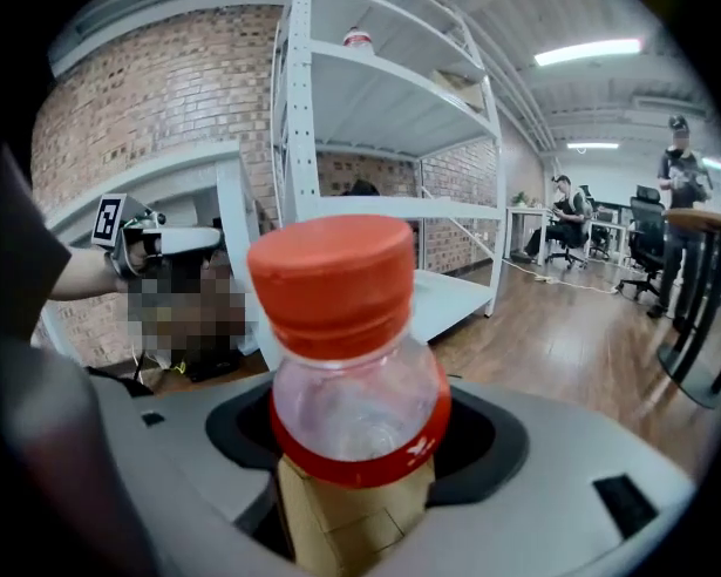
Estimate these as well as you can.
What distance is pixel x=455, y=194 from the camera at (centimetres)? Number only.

137.8

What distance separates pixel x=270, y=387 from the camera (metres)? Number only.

0.080

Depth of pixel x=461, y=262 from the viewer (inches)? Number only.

64.7

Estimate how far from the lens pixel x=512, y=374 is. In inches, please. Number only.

20.9

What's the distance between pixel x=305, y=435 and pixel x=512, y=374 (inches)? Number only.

32.6

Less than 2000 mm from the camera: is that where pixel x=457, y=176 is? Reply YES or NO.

YES

